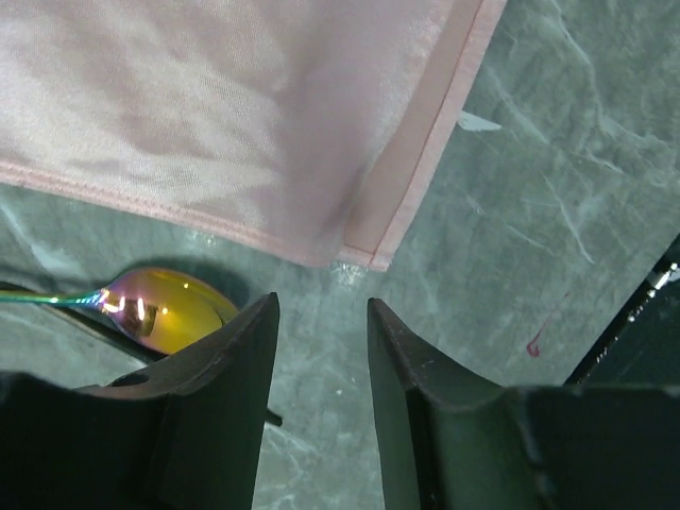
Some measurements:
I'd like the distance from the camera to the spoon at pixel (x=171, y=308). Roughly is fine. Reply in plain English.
The spoon at pixel (x=171, y=308) is at a depth of 169 millimeters.
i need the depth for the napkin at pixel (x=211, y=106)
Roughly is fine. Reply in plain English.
The photo places the napkin at pixel (x=211, y=106) at a depth of 153 millimeters.
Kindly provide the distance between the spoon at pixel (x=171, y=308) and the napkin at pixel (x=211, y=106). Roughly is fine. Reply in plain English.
The distance from the spoon at pixel (x=171, y=308) to the napkin at pixel (x=211, y=106) is 81 millimeters.
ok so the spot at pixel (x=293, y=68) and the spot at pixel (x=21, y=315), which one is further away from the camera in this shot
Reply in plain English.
Depth comparison of the spot at pixel (x=293, y=68) and the spot at pixel (x=21, y=315): the farther is the spot at pixel (x=21, y=315).
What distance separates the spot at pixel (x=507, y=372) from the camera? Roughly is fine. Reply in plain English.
Judging by eye, the spot at pixel (x=507, y=372) is 221 millimeters from the camera.
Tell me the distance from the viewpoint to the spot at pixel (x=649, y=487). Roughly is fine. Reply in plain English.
Relative to the camera, the spot at pixel (x=649, y=487) sits at a depth of 29 millimeters.
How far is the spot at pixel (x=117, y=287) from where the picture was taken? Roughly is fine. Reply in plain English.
Relative to the camera, the spot at pixel (x=117, y=287) sits at a depth of 176 millimeters.
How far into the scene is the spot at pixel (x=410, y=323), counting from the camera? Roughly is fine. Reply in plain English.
In this image, the depth of the spot at pixel (x=410, y=323) is roughly 203 millimeters.
